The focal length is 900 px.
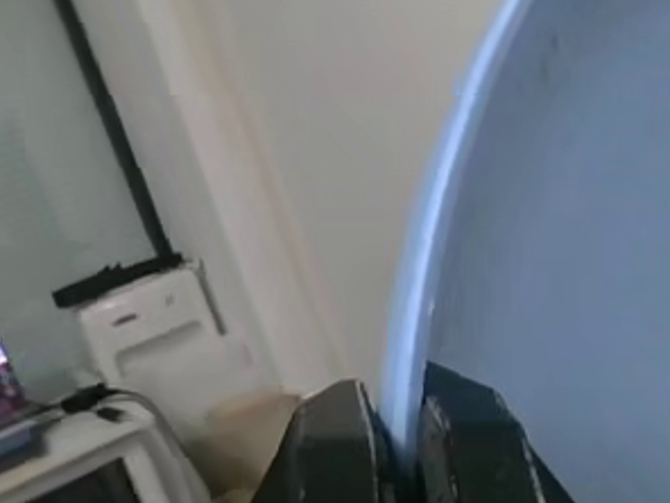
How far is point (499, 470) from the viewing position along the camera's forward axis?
7.2 cm

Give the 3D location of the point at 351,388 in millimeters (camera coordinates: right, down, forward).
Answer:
(2, 13, 86)

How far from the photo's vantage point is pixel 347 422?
0.08 metres

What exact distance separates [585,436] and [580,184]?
3.4 cm

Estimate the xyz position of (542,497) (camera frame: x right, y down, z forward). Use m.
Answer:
(0.017, 0.020, 0.070)

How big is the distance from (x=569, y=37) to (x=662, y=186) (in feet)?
0.10

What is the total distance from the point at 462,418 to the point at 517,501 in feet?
0.03

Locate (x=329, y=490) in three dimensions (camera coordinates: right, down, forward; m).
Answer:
(0.000, 0.019, 0.071)

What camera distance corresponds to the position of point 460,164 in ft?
0.29

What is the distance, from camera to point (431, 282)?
0.09 metres

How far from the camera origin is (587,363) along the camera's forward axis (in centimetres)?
12.3

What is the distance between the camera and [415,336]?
0.284 feet

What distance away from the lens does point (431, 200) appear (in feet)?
0.29

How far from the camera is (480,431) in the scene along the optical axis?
0.250 ft

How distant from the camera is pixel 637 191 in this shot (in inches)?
5.07

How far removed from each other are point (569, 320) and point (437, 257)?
4.2 cm
